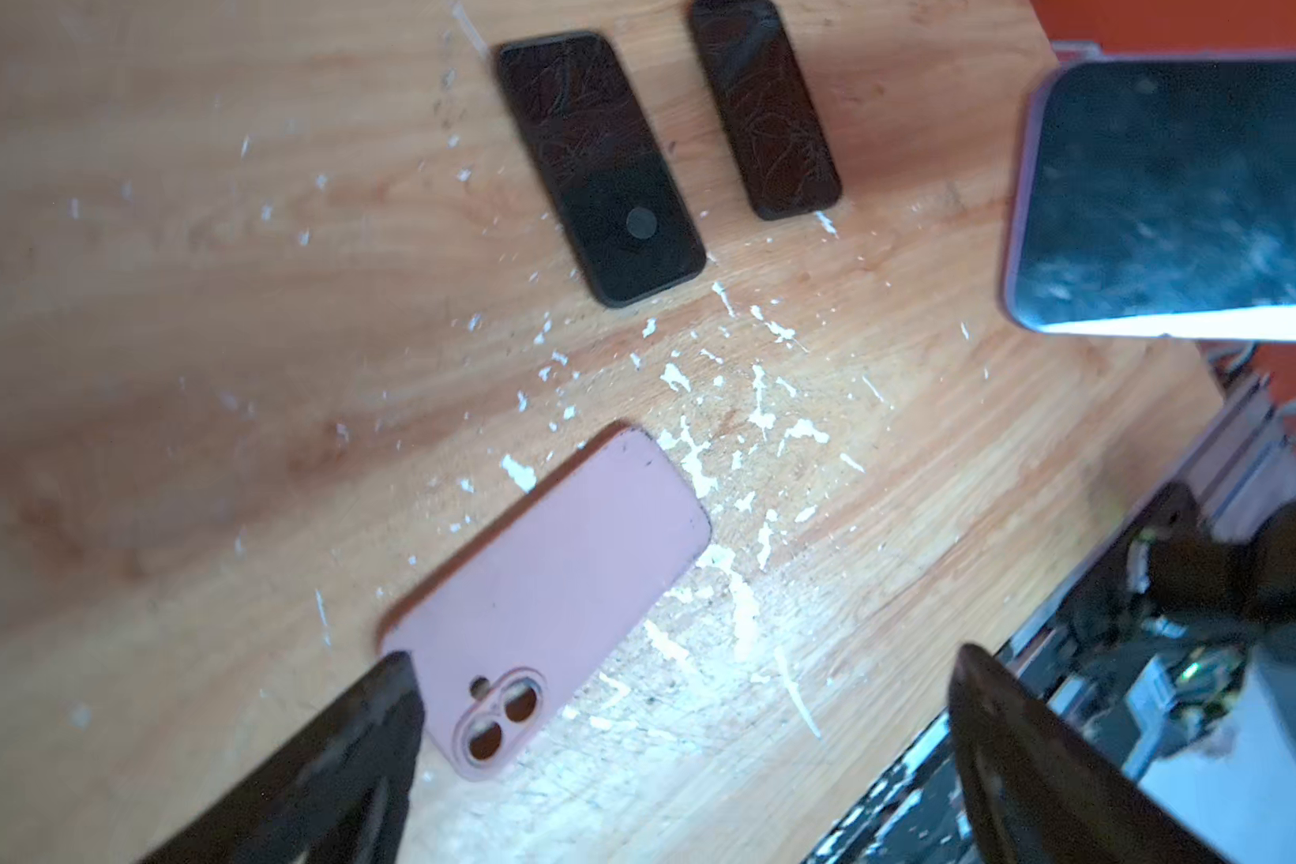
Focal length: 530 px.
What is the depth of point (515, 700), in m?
0.235
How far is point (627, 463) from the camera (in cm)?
27.8
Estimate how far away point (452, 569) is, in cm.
24.1
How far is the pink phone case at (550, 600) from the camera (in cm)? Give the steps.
Actual span ≈ 8.1 cm
Opposite edges: (488, 529), (603, 660)
Span in the image = √((603 − 488)² + (660 − 529)²) = 174 px
Distance = focal length × actual span / span in the image = 530 × 8.1 / 174 = 24.7 cm
